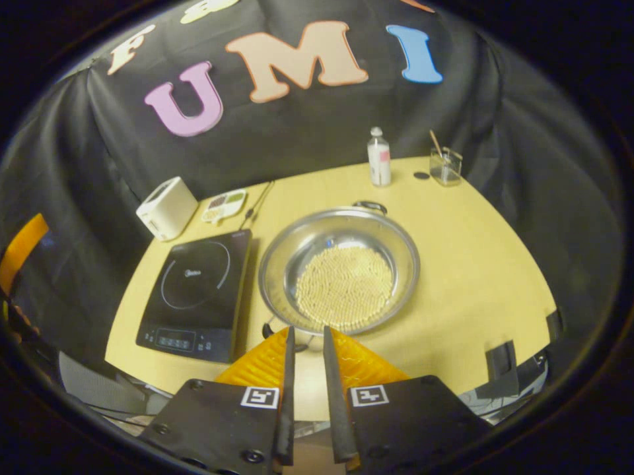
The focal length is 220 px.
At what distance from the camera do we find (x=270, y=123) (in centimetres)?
59.0

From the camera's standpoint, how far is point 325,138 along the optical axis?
25.62 inches

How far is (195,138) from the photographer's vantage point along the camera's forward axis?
0.588m

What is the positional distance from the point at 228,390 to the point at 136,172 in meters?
1.025

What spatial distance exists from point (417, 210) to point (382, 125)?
380 mm

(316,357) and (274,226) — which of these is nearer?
(316,357)

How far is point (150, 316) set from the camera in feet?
1.117

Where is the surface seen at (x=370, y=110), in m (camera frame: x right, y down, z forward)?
(0.182, -0.477, 0.567)

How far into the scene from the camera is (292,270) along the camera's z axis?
416 millimetres

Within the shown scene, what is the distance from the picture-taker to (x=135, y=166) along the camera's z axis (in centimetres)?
60.7

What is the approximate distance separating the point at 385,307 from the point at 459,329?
0.482ft

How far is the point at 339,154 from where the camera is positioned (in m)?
0.703

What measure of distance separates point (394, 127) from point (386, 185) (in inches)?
10.60

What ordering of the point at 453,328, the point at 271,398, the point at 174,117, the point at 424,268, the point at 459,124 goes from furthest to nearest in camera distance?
the point at 459,124, the point at 174,117, the point at 424,268, the point at 453,328, the point at 271,398

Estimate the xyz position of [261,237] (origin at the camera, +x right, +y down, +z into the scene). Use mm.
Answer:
(-146, 1, 541)

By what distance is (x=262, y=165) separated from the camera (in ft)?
2.343

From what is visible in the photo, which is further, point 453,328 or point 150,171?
point 150,171

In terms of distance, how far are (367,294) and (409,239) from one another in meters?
0.131

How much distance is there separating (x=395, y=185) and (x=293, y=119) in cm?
40.4

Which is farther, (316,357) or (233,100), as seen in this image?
(233,100)

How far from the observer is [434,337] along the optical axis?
27.0 cm

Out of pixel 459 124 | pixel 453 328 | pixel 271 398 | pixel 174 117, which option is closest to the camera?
pixel 271 398

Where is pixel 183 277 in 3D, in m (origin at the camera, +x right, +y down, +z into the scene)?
(-0.308, 0.104, 0.414)
